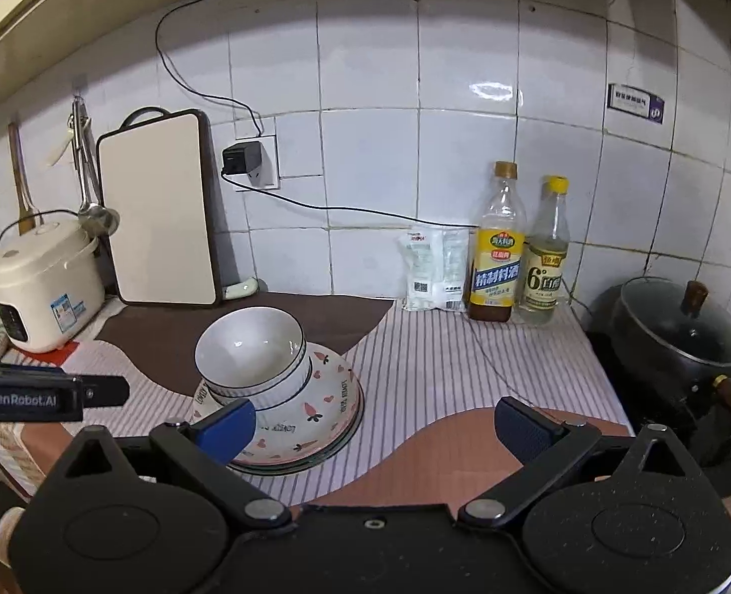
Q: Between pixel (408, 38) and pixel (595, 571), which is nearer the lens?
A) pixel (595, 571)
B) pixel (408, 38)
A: A
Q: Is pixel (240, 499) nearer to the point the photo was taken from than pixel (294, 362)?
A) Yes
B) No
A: A
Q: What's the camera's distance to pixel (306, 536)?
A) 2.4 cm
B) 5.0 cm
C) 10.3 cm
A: B
